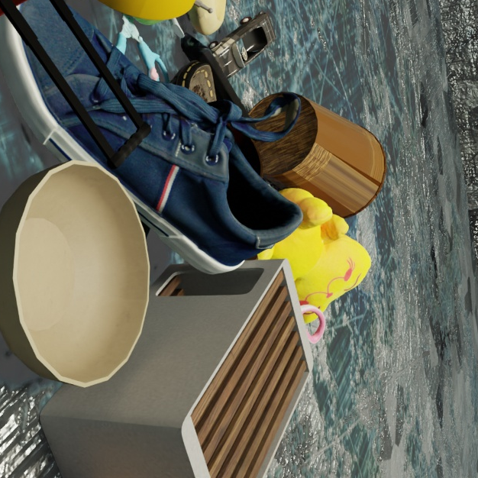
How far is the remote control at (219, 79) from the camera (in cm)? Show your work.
Opposite edges: (187, 34), (244, 115)
True span across the line of sight ≈ 10.6 cm
Span in the image = √((244 − 187)² + (115 − 34)²) = 99 px
Focal length ≈ 700 px
Distance = focal length × true span / span in the image = 700 × 10.6 / 99 = 74.9 cm
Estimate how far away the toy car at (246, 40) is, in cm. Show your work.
Opposite edges: (218, 61), (271, 21)
True span across the line of sight ≈ 7.4 cm
Span in the image = √((271 − 218)² + (61 − 21)²) = 66 px
Distance = focal length × true span / span in the image = 700 × 7.4 / 66 = 78.5 cm
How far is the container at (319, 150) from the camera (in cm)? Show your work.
Opposite edges: (255, 142), (371, 202)
True span across the line of sight ≈ 16.1 cm
Span in the image = √((371 − 255)² + (202 − 142)²) = 131 px
Distance = focal length × true span / span in the image = 700 × 16.1 / 131 = 86.0 cm
